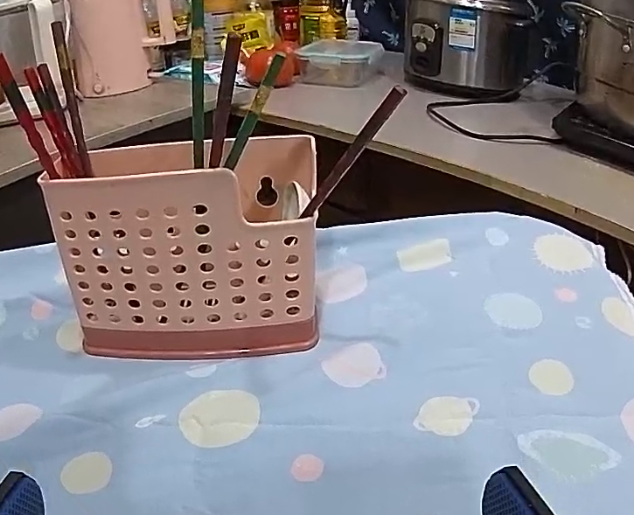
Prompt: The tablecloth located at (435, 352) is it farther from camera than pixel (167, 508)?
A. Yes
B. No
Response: A

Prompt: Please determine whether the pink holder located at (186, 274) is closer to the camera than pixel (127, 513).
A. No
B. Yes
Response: A

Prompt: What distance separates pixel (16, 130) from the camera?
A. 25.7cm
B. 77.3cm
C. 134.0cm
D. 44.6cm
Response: B

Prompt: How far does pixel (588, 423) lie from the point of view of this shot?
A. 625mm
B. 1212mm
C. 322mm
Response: C

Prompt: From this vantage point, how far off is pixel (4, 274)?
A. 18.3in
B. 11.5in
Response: A

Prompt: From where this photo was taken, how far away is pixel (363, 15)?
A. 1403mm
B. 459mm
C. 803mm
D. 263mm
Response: A

